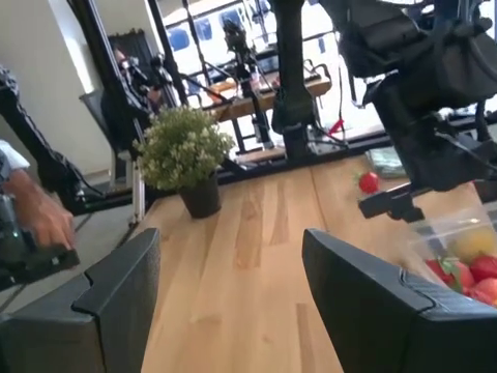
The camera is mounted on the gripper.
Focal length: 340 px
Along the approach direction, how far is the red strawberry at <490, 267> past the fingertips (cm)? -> 17.3 centimeters
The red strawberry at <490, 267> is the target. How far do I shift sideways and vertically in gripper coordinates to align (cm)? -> right 25.6 centimeters; down 12.9 centimeters
